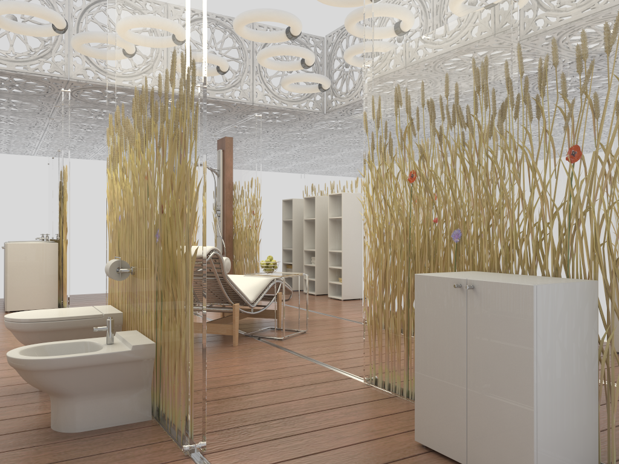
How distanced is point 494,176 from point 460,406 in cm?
100

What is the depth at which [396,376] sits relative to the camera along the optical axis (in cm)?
295

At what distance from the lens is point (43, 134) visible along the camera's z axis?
1012 centimetres

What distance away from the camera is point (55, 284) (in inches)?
252

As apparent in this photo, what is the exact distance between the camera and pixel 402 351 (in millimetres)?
2908

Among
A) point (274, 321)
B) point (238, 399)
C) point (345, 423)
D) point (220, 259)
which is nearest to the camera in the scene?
point (345, 423)

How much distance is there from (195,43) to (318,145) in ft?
20.6

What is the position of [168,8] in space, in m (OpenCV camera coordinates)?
(-0.62, -0.99, 2.38)

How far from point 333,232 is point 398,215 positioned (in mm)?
4676

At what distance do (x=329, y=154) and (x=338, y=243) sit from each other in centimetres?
146

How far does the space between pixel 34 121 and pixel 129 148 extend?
6988mm

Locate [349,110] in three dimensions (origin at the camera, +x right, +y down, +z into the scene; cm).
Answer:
(61, -185, 815)

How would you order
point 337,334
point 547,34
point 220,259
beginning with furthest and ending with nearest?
1. point 337,334
2. point 220,259
3. point 547,34

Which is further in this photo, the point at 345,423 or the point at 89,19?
the point at 89,19

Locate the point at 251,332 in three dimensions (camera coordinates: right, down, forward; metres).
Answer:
(-0.52, 0.90, 4.79)

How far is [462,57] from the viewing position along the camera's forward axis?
2.55m

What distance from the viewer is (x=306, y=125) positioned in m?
9.32

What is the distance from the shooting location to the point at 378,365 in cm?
309

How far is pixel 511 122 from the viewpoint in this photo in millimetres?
2301

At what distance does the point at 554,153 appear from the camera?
6.96 feet

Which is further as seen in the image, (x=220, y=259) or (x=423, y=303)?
(x=220, y=259)

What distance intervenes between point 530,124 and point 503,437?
1.24 meters

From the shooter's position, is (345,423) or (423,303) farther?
(345,423)
